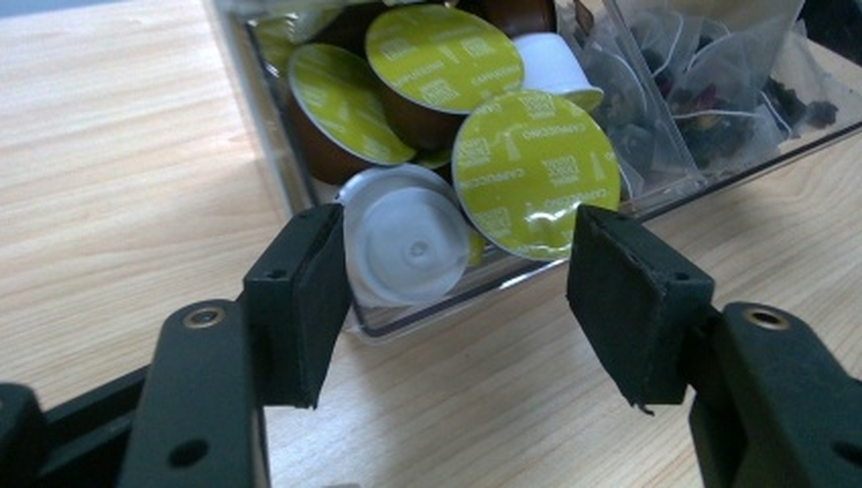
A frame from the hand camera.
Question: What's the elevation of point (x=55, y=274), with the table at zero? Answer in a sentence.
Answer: Relative to the table, the height of point (x=55, y=274) is 0.0 cm.

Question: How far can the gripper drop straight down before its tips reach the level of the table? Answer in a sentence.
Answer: To bring its tips level with the table, the hand must descend 9.9 cm.

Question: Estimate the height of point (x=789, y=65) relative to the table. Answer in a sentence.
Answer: Relative to the table, the height of point (x=789, y=65) is 7.2 cm.

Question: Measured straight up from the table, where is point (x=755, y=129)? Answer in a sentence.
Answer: Point (x=755, y=129) is 7.2 cm above the table.

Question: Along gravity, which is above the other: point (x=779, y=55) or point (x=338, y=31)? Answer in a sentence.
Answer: Of point (x=779, y=55) and point (x=338, y=31), point (x=338, y=31) is higher.

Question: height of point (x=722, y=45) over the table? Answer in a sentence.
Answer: Point (x=722, y=45) is 7.7 cm above the table.

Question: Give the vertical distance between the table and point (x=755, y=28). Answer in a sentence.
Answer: Relative to the table, the height of point (x=755, y=28) is 8.2 cm.

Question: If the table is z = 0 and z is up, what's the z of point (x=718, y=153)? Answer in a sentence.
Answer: Relative to the table, the height of point (x=718, y=153) is 6.6 cm.

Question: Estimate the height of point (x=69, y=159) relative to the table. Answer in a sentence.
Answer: Measured up from the table, point (x=69, y=159) is at 0.0 cm.

